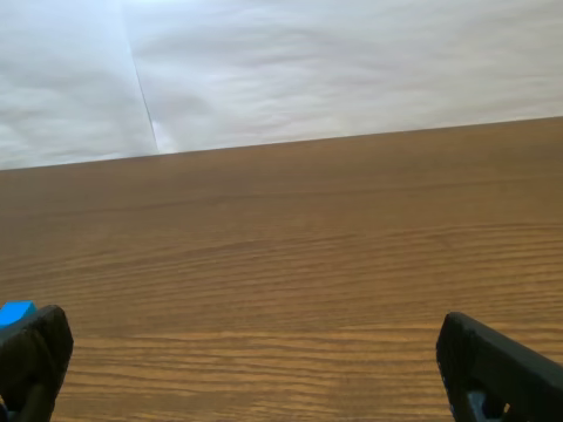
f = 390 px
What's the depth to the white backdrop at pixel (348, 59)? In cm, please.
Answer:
It's 56.4 cm away.
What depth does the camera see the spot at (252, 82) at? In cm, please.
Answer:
58.2 cm, roughly.
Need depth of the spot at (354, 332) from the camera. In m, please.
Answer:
Approximately 0.308 m.
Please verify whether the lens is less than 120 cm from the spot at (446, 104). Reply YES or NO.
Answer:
YES
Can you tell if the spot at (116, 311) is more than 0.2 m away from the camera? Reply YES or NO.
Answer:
YES
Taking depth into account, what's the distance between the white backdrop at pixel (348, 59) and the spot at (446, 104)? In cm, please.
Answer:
My estimate is 16.7 cm.
